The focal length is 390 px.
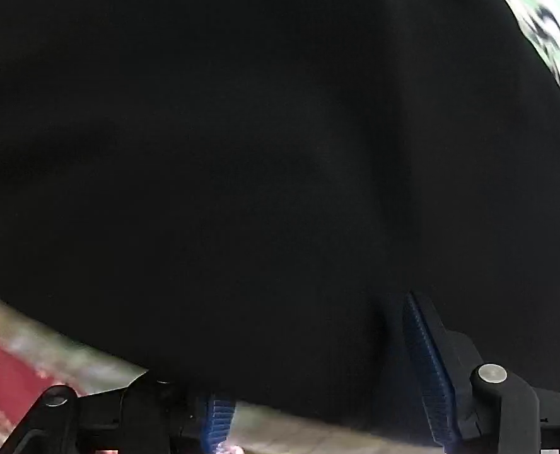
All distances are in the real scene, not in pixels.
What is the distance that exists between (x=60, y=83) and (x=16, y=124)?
1.9 centimetres

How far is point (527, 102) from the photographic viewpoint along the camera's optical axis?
0.576 ft

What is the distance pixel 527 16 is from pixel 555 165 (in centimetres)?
13.8

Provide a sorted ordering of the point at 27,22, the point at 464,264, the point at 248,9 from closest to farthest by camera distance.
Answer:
the point at 27,22 < the point at 248,9 < the point at 464,264

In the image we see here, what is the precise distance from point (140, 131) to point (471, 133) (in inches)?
5.55

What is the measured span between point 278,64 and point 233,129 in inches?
1.23

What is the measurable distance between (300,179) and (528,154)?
13.9 cm

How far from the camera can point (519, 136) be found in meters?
0.174

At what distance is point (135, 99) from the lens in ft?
0.358

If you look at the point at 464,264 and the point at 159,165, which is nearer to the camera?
the point at 159,165

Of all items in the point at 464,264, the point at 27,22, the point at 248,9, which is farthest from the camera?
the point at 464,264

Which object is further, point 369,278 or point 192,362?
point 369,278

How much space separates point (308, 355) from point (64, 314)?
73 mm

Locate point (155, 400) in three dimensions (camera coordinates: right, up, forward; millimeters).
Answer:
(-27, -36, 73)

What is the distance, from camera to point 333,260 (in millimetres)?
125

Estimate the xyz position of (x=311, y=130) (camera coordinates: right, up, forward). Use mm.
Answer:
(10, 32, 127)

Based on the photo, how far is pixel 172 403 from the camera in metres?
0.076

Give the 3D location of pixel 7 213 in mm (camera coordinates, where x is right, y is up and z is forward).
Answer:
(-81, 2, 94)

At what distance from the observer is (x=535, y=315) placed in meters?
0.174

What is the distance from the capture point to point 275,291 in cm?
11.6

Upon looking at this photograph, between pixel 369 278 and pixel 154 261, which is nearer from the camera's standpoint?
pixel 154 261

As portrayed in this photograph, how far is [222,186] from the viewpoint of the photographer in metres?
0.115

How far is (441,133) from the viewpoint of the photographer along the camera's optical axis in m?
0.152
